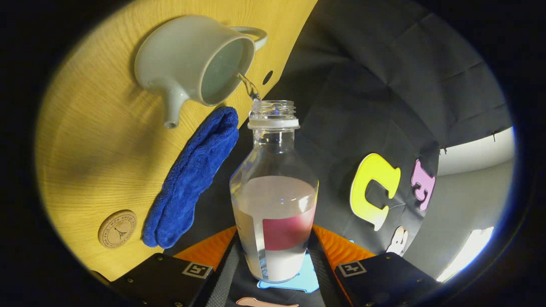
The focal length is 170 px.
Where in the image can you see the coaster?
[117,229]

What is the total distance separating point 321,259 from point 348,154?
1.676 ft

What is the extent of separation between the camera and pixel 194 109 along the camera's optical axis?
22.9 centimetres

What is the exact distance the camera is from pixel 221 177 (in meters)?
0.441

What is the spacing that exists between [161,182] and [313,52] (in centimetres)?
64.5

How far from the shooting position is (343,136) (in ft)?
1.736

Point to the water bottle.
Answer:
(274, 192)

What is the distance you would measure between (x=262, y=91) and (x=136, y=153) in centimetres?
42.8

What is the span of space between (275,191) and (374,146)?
0.606 m

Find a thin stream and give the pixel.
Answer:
(249, 87)

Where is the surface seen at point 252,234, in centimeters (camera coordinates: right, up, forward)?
(-1.2, -5.6, 8.5)

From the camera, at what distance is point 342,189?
0.495 m

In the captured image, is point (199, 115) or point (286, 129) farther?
point (199, 115)

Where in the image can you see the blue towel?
[187,182]

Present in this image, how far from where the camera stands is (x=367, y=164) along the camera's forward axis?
1.694 feet

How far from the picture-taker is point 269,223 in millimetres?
79

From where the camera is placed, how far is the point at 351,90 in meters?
0.506

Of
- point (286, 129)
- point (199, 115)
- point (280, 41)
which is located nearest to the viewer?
point (286, 129)

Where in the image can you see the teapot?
(187, 64)

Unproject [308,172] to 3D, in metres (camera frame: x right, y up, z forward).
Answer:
(0.022, -0.013, 0.095)

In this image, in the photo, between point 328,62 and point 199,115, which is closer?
point 199,115

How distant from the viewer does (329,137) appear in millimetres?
529

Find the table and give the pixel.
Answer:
[101, 148]
